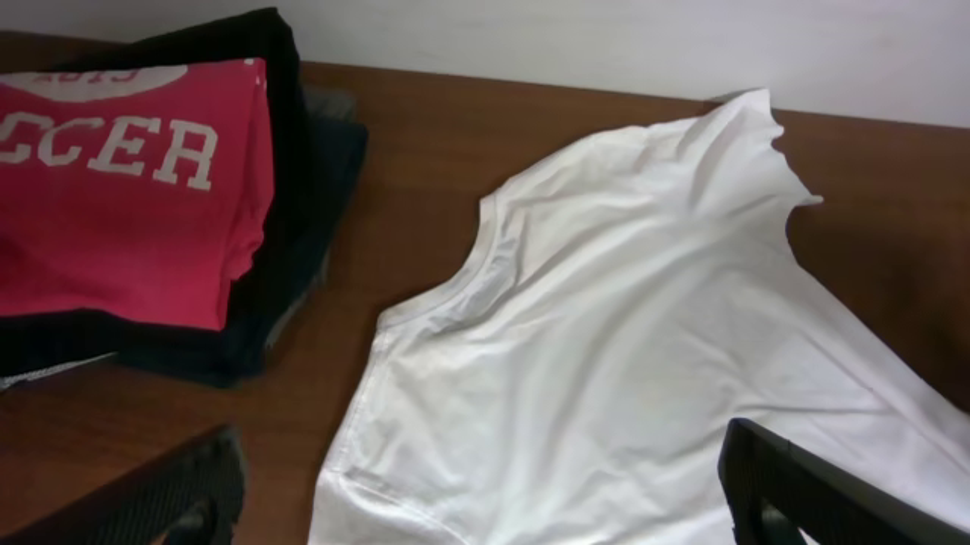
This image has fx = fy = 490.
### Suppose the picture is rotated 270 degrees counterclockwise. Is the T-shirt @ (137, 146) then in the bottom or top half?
top

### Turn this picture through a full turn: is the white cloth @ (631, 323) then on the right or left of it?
right

